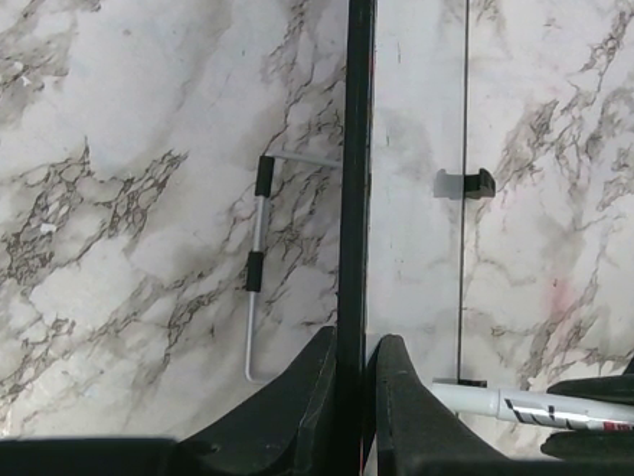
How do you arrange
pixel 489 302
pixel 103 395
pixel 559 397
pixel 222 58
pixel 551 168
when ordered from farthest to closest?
pixel 551 168, pixel 489 302, pixel 222 58, pixel 103 395, pixel 559 397

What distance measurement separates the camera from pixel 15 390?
332mm

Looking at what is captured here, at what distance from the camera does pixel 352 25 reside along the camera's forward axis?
0.417ft

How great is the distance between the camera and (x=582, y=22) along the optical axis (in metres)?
0.486

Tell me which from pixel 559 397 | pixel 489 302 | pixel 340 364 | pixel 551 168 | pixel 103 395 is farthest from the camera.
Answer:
pixel 551 168

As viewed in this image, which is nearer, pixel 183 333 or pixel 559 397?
pixel 559 397

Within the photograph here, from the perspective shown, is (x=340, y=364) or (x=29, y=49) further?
(x=29, y=49)

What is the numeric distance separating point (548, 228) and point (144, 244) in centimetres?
31.1

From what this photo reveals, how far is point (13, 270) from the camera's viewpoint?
0.339m

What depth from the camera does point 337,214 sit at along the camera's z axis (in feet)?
1.309

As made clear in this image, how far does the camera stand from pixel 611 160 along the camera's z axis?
18.89 inches

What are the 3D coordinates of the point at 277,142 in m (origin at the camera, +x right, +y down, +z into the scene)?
(-0.026, -0.064, 0.393)

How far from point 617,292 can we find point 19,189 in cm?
45.6

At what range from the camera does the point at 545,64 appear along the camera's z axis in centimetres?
46.9

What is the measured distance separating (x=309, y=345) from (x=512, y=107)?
1.260ft

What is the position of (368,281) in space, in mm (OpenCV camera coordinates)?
(11, 10, 122)

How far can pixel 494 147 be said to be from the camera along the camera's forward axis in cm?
44.5

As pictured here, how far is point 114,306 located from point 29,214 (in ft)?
0.231

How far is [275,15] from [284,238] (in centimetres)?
15.4

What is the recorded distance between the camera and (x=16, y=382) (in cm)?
33.3

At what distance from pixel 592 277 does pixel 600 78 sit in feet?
0.584

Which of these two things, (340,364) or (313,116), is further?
(313,116)

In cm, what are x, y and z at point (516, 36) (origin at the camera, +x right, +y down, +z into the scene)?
(16.5, -16.6, 46.2)
